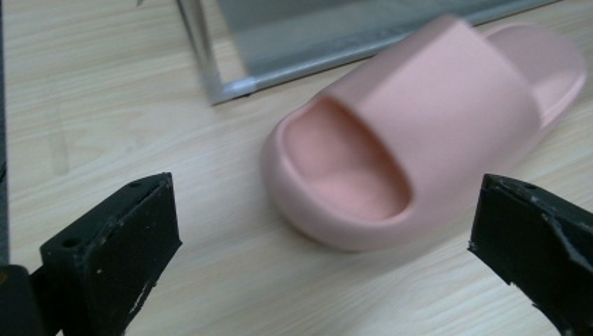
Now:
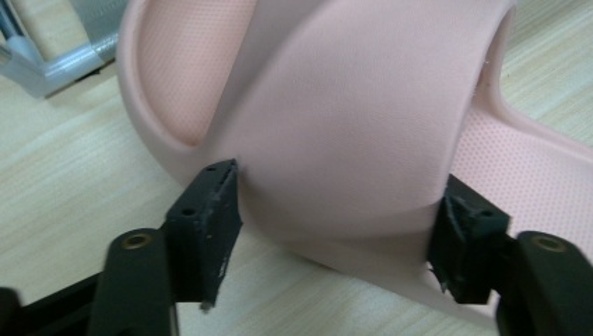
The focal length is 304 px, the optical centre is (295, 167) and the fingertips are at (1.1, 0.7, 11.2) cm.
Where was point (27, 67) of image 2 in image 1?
[218, 83]
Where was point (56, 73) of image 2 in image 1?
[229, 90]
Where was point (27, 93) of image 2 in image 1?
[206, 99]
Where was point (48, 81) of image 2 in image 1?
[222, 94]
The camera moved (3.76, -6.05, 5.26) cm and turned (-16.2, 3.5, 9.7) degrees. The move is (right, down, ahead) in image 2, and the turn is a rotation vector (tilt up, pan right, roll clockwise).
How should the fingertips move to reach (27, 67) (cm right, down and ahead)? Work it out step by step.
Same point in image 1: (218, 83)
Lens distortion: small
Without the rotation = (218, 83) rotated by (16.2, -3.5, -9.7) degrees = (164, -4)
Disparity in x = 164 - 27 = 137 px
Pixels from centre = 164 - 295 = -131 px
Depth = (focal length × move right - pixels from centre × move ahead) / disparity = (304 × 3.76 - (-131) × 5.26) / 137 = (1143.04 - (-689.06)) / 137 = 1832.1 / 137 = 13.4 cm
Right of the camera = (x - centre x) × depth / focal length = (27 - 295) × 13.4 / 304 = -11.8 cm
Down from the camera = (y - centre y) × depth / focal length = (67 - 167) × 13.4 / 304 = -4.4 cm
From the fingertips = (right, down, depth) - fingertips = (-11.8, -4.4, 13.4) - (1.1, 0.7, 11.2) = (-12.9, -5.1, 2.2) cm
Is that point where the fingertips would close? no
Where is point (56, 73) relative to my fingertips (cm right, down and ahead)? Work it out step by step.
Same point in image 1: (229, 90)
Lens distortion: small
Without the rotation = (229, 90) rotated by (16.2, -3.5, -9.7) degrees = (178, 3)
Disparity in x = 178 - 56 = 122 px
Pixels from centre = 178 - 295 = -117 px
Depth = (focal length × move right - pixels from centre × move ahead) / disparity = (304 × 3.76 - (-117) × 5.26) / 122 = (1143.04 - (-615.42)) / 122 = 1758.46 / 122 = 14.4 cm
Right of the camera = (x - centre x) × depth / focal length = (56 - 295) × 14.4 / 304 = -11.3 cm
Down from the camera = (y - centre y) × depth / focal length = (73 - 167) × 14.4 / 304 = -4.5 cm
From the fingertips = (right, down, depth) - fingertips = (-11.3, -4.5, 14.4) - (1.1, 0.7, 11.2) = (-12.4, -5.2, 3.2) cm
Is that point where the fingertips would close? no
